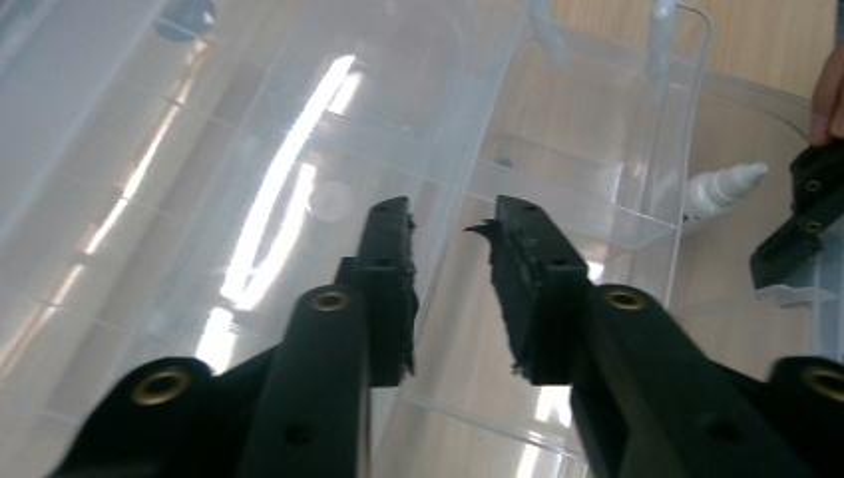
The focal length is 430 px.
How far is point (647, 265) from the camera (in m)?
0.290
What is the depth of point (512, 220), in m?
0.099
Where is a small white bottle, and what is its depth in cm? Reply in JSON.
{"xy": [715, 188], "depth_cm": 24.9}
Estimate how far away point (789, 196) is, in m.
0.321
